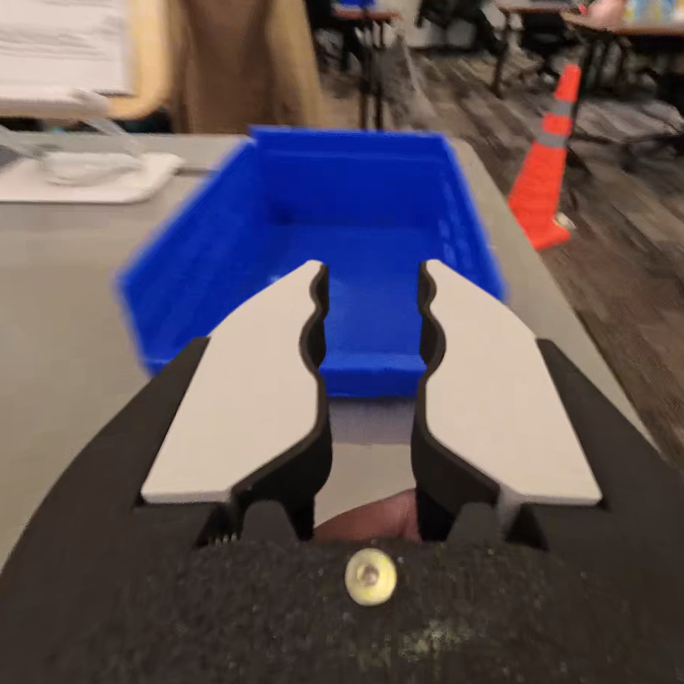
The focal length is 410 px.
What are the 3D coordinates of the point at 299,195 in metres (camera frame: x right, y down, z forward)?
(-0.048, -0.171, 0.458)

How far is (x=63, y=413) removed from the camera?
29.6 cm

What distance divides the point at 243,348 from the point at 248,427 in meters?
0.022

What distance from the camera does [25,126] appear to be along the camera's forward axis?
1049mm

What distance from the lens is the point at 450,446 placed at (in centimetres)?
7.0

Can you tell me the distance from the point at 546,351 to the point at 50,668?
90mm

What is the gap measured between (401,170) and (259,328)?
388mm

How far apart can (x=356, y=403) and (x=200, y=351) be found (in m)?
0.206

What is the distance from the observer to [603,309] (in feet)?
4.663

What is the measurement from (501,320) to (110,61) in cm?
51.7

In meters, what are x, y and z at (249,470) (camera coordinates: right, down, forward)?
(-0.014, 0.020, 0.070)

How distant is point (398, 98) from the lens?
2.146 meters

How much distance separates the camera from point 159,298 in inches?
10.44

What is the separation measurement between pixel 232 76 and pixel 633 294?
1.804 m

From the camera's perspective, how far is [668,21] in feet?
5.811

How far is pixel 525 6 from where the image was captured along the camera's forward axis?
3.110m

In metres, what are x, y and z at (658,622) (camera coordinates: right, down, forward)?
(0.038, 0.033, 0.050)

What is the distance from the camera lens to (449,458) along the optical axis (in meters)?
0.069
